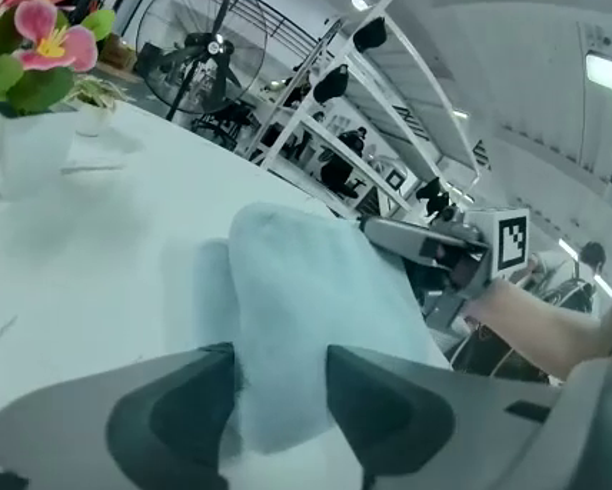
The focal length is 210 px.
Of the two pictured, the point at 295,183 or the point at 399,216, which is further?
the point at 399,216

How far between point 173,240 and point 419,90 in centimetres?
212.1

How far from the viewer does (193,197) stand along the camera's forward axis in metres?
0.246

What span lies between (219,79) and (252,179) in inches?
42.44

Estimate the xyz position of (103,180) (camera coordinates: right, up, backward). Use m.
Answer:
(-0.196, 0.064, -0.153)

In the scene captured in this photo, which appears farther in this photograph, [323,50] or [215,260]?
[323,50]

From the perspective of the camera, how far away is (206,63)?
91.2 centimetres

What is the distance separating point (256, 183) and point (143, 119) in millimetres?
286

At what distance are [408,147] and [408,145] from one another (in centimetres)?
6.9

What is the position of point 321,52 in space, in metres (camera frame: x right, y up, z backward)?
(0.157, 1.495, -1.355)

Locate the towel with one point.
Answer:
[309,286]

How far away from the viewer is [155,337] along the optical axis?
100 mm

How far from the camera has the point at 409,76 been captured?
1.392 meters

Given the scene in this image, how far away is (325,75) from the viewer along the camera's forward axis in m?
1.043

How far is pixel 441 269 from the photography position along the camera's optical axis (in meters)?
0.216

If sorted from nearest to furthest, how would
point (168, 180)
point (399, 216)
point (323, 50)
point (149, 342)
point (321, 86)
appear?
1. point (149, 342)
2. point (168, 180)
3. point (321, 86)
4. point (323, 50)
5. point (399, 216)

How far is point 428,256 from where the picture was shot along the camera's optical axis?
7.91 inches

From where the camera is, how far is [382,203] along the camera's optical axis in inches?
227.30
